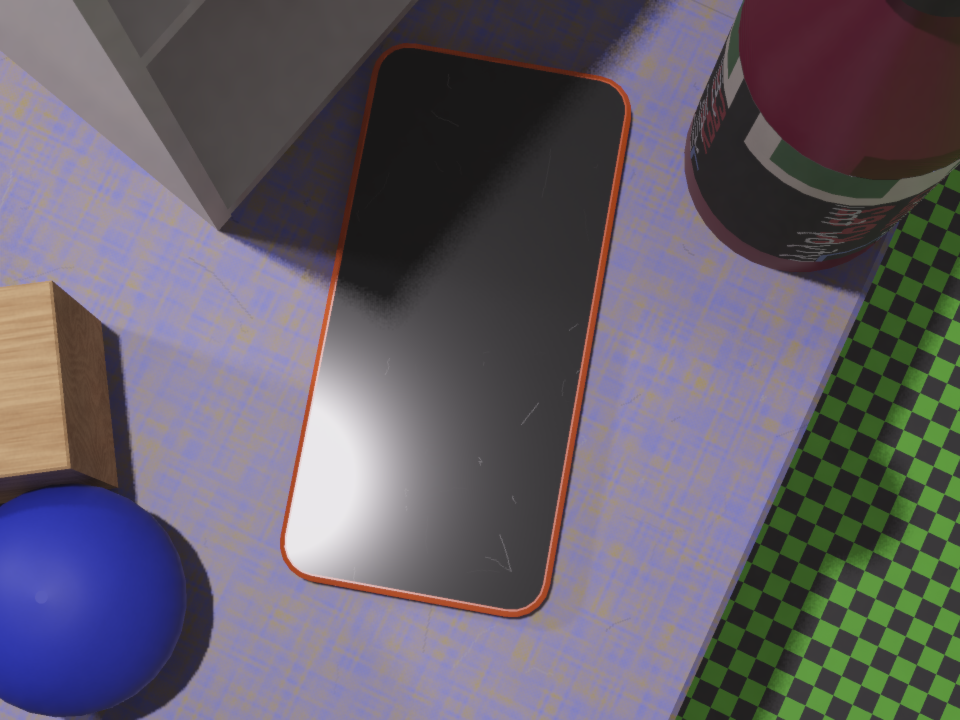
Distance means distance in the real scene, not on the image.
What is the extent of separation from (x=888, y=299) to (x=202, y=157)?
0.892 m

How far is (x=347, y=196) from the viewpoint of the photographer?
504 mm

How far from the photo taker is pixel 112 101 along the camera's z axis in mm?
418

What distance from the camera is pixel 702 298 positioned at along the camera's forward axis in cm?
50.7

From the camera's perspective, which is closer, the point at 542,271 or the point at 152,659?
the point at 152,659

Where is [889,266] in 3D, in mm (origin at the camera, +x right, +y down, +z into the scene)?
(307, -70, 1314)

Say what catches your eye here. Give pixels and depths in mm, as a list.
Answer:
- phone (457,331): 497 mm

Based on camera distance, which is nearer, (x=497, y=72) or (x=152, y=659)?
(x=152, y=659)

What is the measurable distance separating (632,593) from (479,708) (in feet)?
0.176

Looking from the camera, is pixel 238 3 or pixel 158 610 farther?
pixel 238 3

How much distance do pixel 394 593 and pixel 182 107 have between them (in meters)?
0.153

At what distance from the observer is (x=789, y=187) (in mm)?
430

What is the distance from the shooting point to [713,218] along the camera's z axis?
0.499m

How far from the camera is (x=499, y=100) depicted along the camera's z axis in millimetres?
507

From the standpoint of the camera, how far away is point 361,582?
19.13 inches

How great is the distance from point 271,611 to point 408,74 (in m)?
0.159

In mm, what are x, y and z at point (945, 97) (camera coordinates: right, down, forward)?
(99, -56, 373)

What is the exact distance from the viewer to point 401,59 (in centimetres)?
50.9
